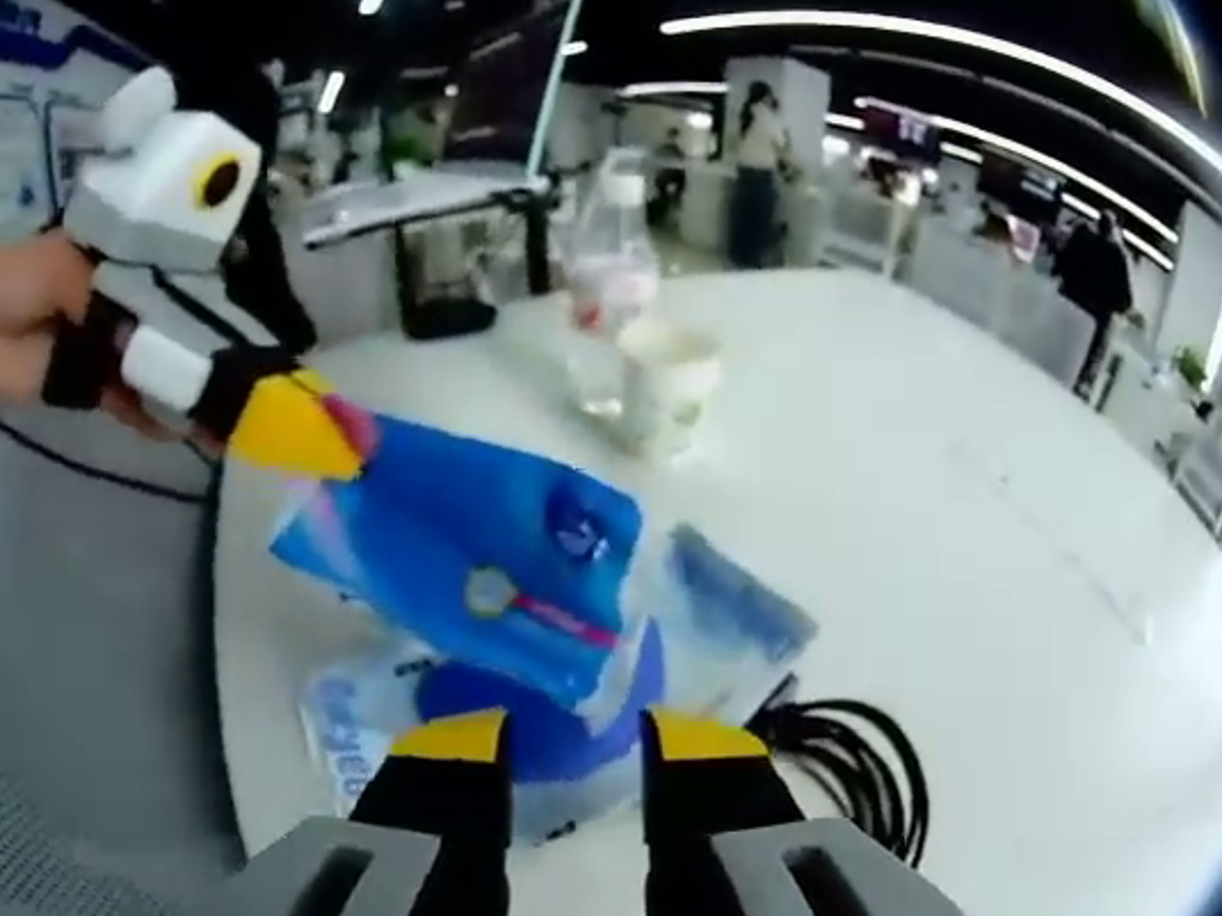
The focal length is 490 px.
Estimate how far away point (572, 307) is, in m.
0.318
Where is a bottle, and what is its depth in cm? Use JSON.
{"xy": [613, 268], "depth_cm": 28.2}
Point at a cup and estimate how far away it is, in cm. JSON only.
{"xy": [654, 421], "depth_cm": 28.9}
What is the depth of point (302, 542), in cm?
14.3
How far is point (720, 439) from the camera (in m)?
0.335
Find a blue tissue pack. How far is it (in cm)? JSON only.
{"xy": [485, 547], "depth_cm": 14.2}
